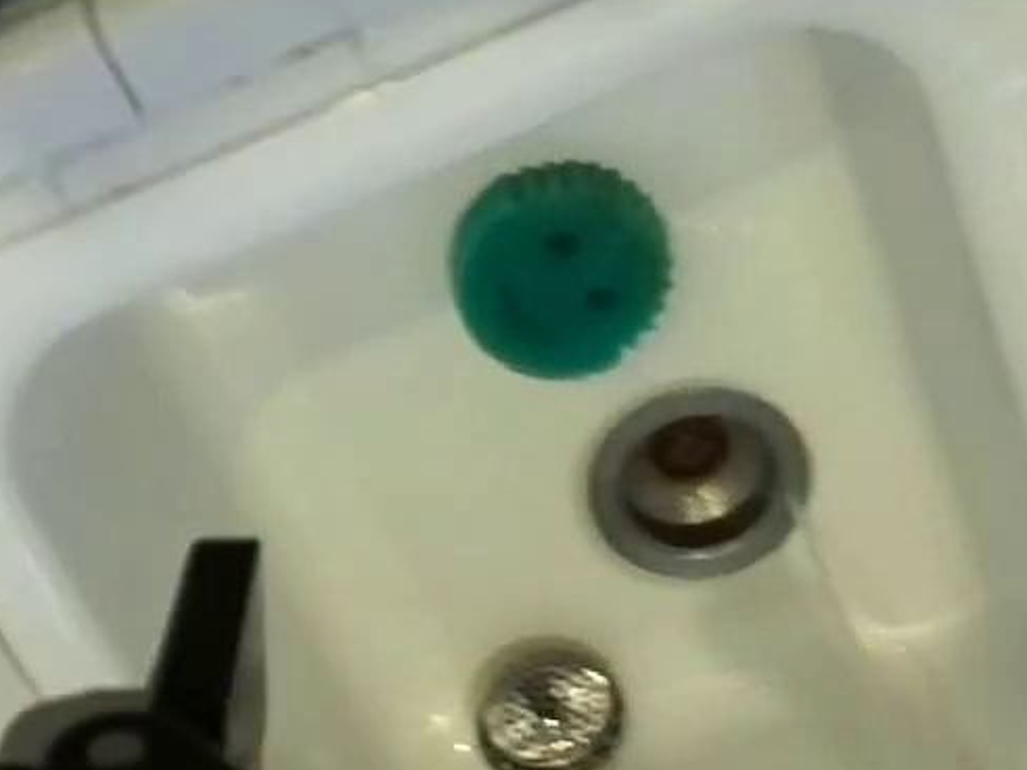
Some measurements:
<question>Find the true width of the green round scrubber. (in cm)</question>
<answer>10.1 cm wide.</answer>
